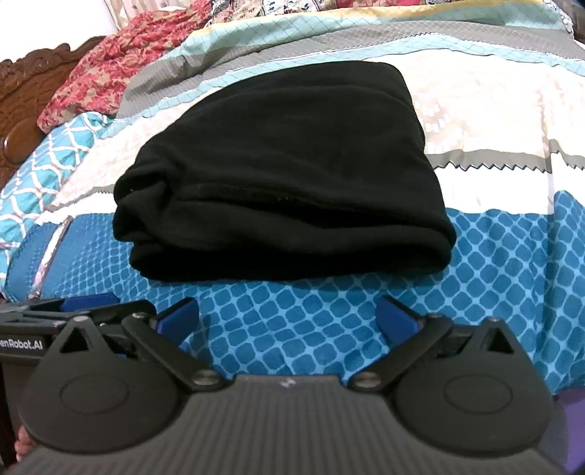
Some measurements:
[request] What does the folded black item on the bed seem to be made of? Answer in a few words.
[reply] Fabric
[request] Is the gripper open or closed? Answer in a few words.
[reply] It is open.
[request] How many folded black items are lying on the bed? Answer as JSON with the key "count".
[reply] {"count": 1}
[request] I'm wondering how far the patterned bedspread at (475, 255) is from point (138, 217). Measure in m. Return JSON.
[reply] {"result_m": 0.202}
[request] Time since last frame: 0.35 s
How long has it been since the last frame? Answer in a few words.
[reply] 0.35 s
